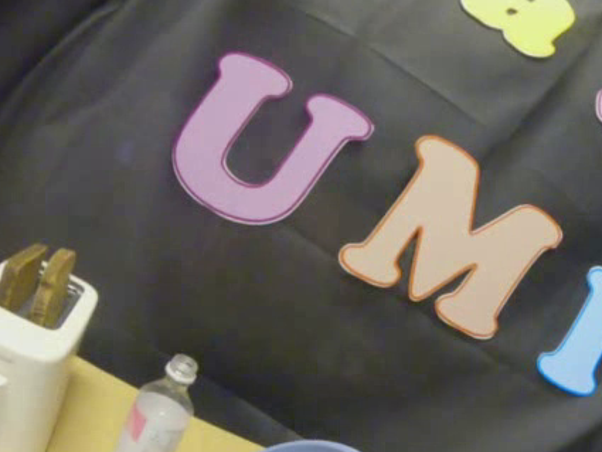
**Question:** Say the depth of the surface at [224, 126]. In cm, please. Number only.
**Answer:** 81

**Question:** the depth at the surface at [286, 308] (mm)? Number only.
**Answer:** 797

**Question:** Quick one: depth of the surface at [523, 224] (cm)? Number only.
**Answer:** 83

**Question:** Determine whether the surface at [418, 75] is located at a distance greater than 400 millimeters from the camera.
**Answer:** yep

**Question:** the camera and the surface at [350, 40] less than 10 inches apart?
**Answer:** nope

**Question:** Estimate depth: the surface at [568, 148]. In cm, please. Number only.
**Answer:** 85

